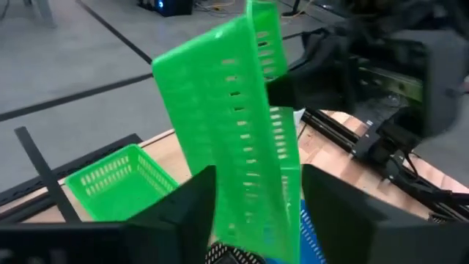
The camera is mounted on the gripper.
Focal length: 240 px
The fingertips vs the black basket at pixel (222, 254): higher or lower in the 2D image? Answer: higher
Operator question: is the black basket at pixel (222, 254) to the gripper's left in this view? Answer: yes
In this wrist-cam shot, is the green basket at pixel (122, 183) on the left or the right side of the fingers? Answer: left
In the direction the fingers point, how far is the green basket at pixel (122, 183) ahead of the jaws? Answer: around 24.8 centimetres
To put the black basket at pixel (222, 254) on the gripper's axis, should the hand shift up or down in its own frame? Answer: down
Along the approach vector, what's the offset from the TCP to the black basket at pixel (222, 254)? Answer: around 21.0 centimetres
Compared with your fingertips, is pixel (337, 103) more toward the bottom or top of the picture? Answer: top
